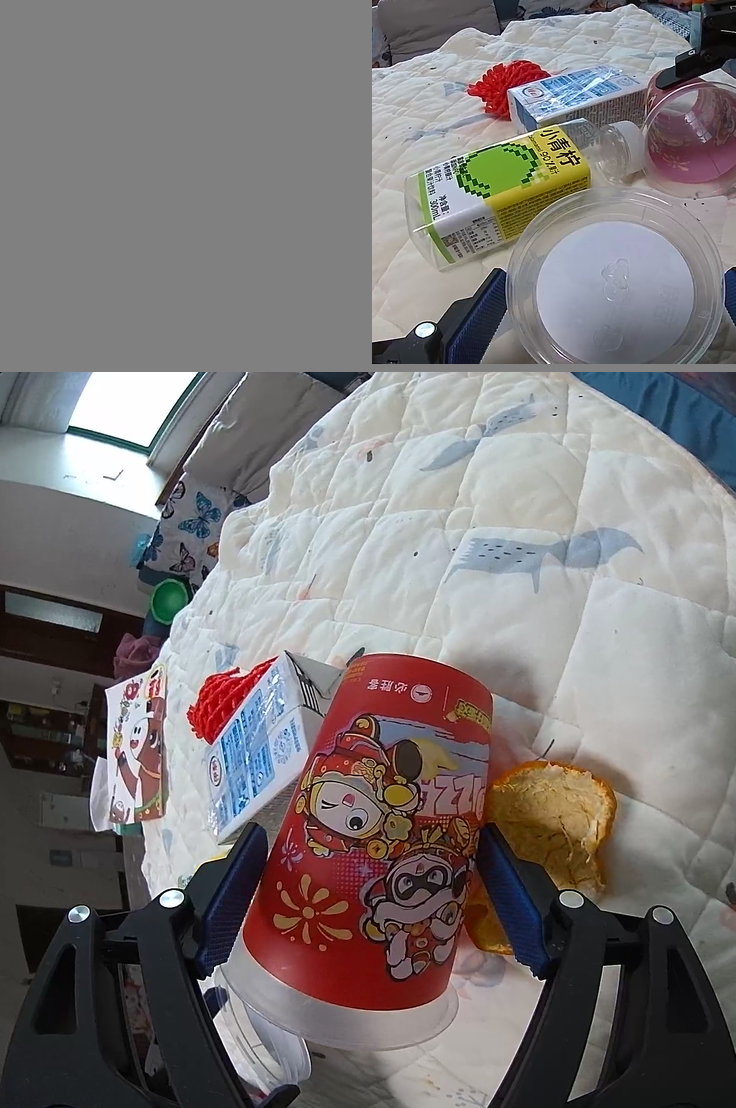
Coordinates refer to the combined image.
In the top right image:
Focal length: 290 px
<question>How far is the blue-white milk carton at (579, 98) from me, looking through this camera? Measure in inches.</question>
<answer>Approximately 8.6 inches.</answer>
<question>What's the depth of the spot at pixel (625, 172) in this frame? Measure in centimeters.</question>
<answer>Approximately 19.8 centimeters.</answer>
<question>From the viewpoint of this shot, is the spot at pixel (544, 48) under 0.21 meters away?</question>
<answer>No.</answer>
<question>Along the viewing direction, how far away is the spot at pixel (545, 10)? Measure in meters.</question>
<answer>Approximately 1.292 meters.</answer>
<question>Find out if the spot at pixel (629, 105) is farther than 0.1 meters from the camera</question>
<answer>Yes.</answer>
